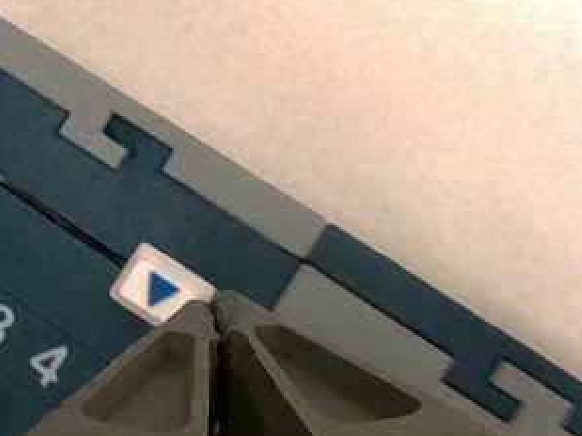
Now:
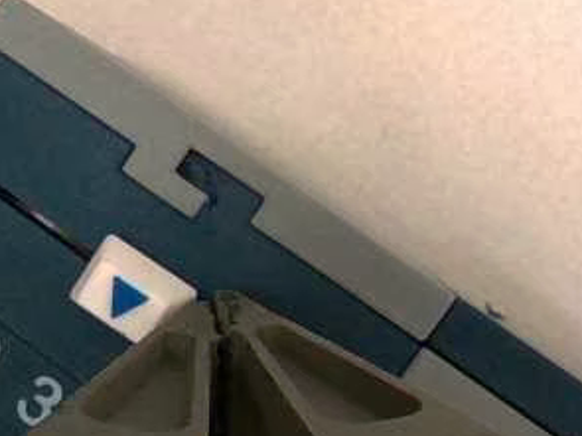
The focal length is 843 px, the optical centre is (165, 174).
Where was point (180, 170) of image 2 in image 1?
[105, 131]
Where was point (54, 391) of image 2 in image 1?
[6, 316]
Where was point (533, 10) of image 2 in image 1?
[420, 25]
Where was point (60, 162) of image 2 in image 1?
[10, 129]
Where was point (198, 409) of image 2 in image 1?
on the gripper
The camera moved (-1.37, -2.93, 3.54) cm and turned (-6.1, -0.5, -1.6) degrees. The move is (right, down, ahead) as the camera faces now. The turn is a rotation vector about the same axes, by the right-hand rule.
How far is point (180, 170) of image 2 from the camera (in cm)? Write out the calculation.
Same point in image 1: (105, 131)
Lens distortion: small
Corrected for the turn = (105, 131) rotated by (6.1, 0.5, 1.6) degrees = (114, 39)
Shift in y = 39 − 170 = -131 px
Pixels from centre = 39 − 174 = -135 px
Depth = (focal length × move down − pixels from centre × move ahead) ÷ shift = (843 × (-2.93) − (-135) × 3.54) ÷ (-131) = (-2469.99 − (-477.9)) ÷ (-131) = -1992.09 ÷ (-131) = 15.2 cm
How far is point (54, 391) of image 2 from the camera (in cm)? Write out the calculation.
Same point in image 1: (6, 316)
Lens distortion: small
Corrected for the turn = (6, 316) rotated by (6.1, 0.5, 1.6) degrees = (13, 221)
Shift in y = 221 − 391 = -170 px
Pixels from centre = 221 − 174 = 47 px
Depth = (focal length × move down − pixels from centre × move ahead) ÷ shift = (843 × (-2.93) − 47 × 3.54) ÷ (-170) = (-2469.99 − 166.38) ÷ (-170) = -2636.37 ÷ (-170) = 15.5 cm
